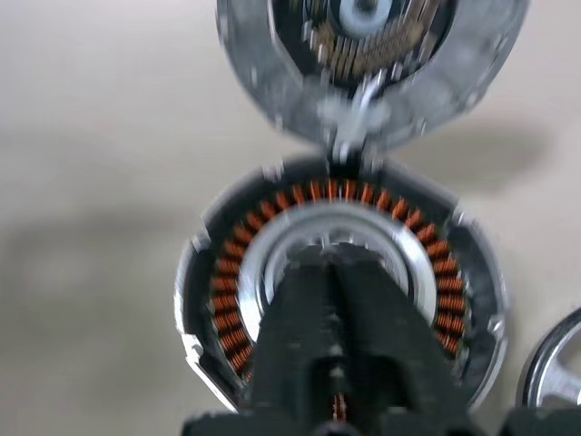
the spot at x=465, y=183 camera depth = 13.8 centimeters
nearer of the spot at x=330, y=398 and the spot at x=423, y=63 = The spot at x=330, y=398
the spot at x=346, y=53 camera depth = 11.2 centimeters
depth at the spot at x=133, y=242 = 14.3 centimeters
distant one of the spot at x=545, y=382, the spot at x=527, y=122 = The spot at x=527, y=122
